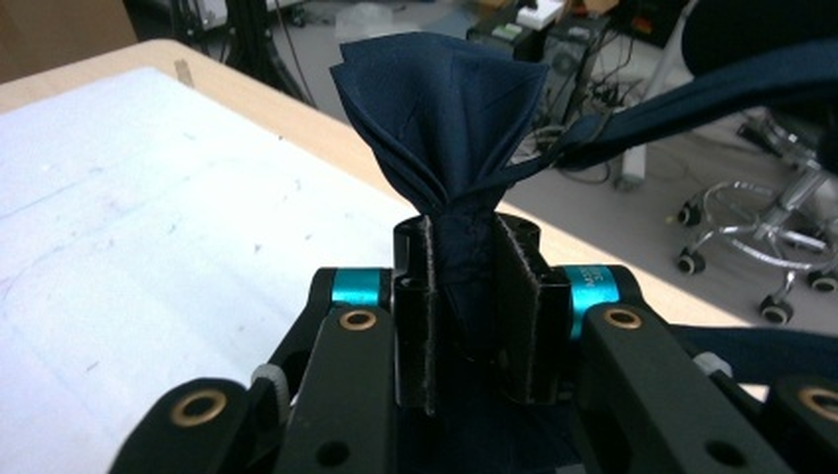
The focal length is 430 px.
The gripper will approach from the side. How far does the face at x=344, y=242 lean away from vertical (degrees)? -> 90°
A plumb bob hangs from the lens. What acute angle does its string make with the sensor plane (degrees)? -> 46°
